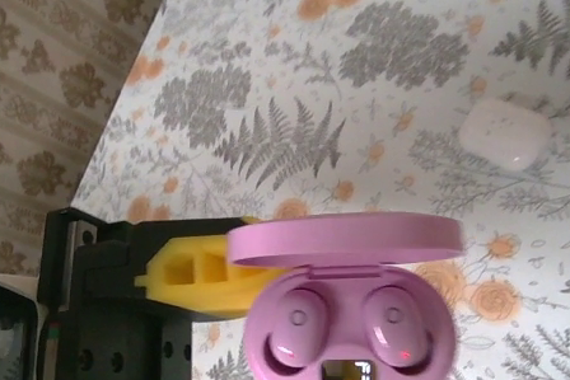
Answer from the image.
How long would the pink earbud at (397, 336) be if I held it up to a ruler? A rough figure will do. 2 centimeters
